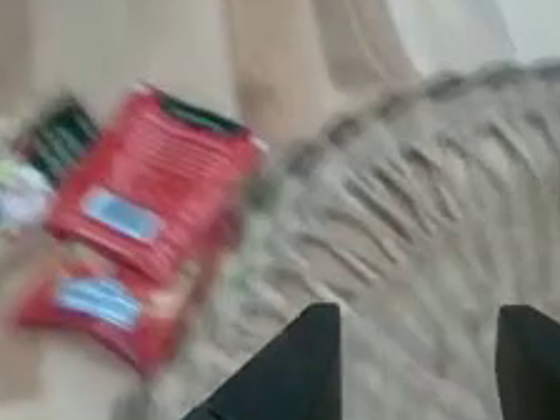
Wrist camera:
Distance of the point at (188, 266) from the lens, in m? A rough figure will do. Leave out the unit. 0.32
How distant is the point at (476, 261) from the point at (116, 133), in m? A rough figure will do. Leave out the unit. 0.16
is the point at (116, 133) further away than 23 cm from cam Yes.
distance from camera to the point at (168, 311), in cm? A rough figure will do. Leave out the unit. 31
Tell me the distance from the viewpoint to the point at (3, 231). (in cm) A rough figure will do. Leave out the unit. 34
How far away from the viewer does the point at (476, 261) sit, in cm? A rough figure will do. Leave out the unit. 32
